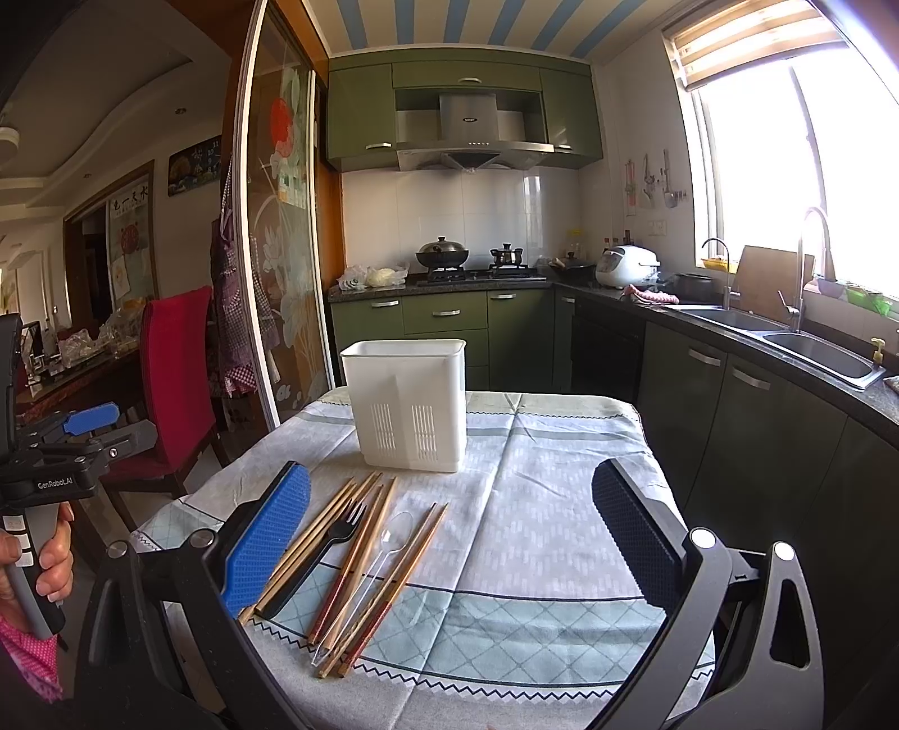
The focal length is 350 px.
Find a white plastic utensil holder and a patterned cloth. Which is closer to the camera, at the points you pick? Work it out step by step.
White plastic utensil holder: at (408, 405), depth ≈ 39.9 cm
Patterned cloth: at (534, 534), depth ≈ 31.3 cm
Comparison: 31.3 < 39.9
Answer: patterned cloth
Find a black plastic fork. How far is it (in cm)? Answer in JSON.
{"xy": [344, 530], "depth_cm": 32.9}
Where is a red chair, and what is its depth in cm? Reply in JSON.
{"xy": [175, 382], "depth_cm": 90.2}
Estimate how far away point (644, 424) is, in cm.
111.3
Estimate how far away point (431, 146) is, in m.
1.668
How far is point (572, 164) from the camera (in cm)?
200.9
